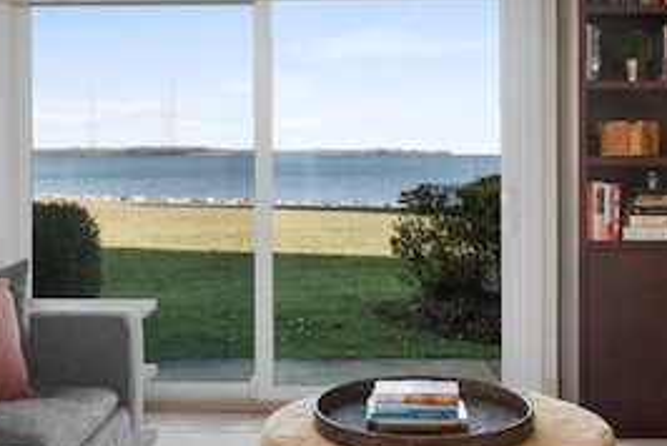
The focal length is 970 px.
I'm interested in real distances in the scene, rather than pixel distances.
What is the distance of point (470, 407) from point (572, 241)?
5.60 feet

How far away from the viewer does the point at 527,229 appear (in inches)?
186

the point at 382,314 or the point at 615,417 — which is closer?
the point at 615,417

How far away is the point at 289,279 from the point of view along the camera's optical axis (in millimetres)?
5005

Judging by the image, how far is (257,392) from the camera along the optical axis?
491 centimetres

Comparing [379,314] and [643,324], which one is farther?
[379,314]

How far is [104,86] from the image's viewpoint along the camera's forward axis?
4981mm

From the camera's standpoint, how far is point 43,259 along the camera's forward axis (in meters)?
5.04

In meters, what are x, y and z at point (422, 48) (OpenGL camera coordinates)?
(0.46, 0.90, -4.91)

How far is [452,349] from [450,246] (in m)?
0.56

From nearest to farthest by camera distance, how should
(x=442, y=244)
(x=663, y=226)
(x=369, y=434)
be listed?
(x=369, y=434), (x=663, y=226), (x=442, y=244)

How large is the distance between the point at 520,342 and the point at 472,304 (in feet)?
1.27

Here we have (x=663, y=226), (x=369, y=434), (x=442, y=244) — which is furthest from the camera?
(x=442, y=244)

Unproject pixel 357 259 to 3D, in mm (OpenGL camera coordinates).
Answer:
(126, -189, -5153)

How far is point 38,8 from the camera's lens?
489cm

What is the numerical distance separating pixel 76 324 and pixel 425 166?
7.01ft

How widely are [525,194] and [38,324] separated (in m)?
2.38

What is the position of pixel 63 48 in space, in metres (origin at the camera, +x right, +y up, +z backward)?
(-1.40, 0.91, -4.95)

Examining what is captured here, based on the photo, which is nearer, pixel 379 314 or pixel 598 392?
pixel 598 392

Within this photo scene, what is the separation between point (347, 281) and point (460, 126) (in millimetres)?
1021

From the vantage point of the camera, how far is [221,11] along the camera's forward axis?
487cm

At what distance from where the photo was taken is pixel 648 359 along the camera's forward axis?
14.1ft

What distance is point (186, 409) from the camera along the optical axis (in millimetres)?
4821
